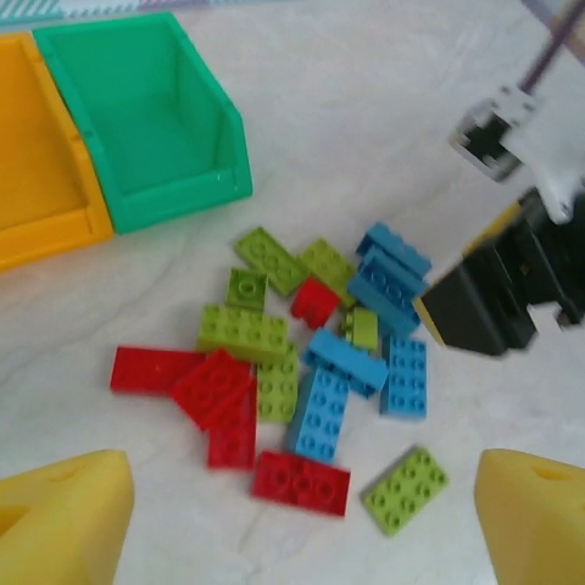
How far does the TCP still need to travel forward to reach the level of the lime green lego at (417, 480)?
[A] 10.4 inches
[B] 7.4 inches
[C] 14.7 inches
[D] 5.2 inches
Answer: [B]
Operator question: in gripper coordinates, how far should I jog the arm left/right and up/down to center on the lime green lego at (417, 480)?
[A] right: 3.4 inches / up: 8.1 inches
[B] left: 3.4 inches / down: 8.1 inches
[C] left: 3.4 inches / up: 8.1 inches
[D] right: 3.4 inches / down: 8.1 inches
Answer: [D]
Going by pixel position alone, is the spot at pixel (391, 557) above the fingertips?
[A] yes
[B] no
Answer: [B]
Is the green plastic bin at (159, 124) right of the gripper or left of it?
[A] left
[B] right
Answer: [A]
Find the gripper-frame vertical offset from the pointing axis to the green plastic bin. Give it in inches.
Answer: up: 0.7 inches
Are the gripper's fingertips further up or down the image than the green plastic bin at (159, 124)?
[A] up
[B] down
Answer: [B]
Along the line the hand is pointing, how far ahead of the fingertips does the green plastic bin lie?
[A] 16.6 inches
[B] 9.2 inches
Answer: [A]
